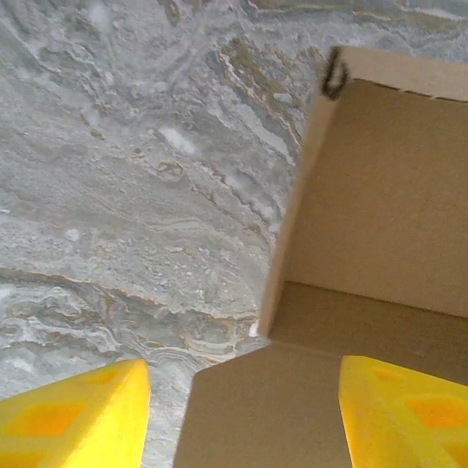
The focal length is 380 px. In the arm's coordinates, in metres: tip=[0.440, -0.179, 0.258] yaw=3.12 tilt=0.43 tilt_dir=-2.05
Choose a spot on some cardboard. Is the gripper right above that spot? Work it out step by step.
Cardboard: at (445, 297)
Going straight down, the gripper lands at: (187, 258)
Offset right in the picture ≈ 0.153 m
Offset up in the picture ≈ -0.014 m
Picture right, in the arm's axes = (cos(yaw), sin(yaw)) = (cos(3.12), sin(3.12)) = (-1.000, 0.022)
Picture up, in the arm's axes = (-sin(yaw), cos(yaw)) = (-0.022, -1.000)
Move = offset right × picture right + offset up × picture up = 0.153 × (-1.000, 0.022) + (-0.014) × (-0.022, -1.000) = (-0.153, 0.017) m
Goal = tip + move = (0.440, -0.179) + (-0.153, 0.017) = (0.287, -0.162) m
Distance to move = √((-0.153)² + 0.017²) = 0.154 m
Lined up (within 0.02 m)? 0.154 ≥ 0.02, so no
